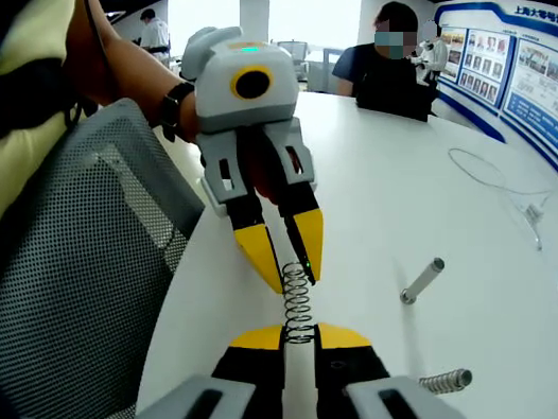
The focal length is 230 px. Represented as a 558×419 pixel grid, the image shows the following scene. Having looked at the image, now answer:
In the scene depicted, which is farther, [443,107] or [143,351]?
[443,107]

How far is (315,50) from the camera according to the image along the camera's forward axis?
3.42 meters

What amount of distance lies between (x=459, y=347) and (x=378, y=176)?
25.7 centimetres

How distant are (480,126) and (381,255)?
323.0cm

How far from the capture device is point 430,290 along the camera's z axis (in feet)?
0.56

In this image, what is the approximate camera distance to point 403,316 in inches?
6.16

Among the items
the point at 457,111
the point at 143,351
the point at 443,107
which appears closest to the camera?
the point at 143,351

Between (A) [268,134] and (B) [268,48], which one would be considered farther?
(A) [268,134]

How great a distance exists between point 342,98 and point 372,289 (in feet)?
2.12

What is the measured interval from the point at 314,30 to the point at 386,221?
14.686 ft

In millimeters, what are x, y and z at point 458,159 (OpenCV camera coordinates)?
(401, -121, 376)

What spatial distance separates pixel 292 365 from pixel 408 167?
1.147 feet

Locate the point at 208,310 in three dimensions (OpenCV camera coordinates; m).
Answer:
(-0.062, 0.085, 0.171)

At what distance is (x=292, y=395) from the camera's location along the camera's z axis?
0.12 meters

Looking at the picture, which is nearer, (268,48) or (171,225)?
(268,48)

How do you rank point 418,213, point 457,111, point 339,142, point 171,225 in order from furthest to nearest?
point 457,111 → point 339,142 → point 418,213 → point 171,225

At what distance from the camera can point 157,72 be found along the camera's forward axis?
0.21 m

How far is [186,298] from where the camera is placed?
0.18 metres

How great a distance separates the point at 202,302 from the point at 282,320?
72mm

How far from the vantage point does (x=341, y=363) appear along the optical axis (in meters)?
0.06

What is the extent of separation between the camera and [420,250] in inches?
8.16

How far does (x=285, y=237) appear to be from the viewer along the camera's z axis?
228 mm

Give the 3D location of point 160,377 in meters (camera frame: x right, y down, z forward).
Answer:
(-0.100, 0.131, 0.122)
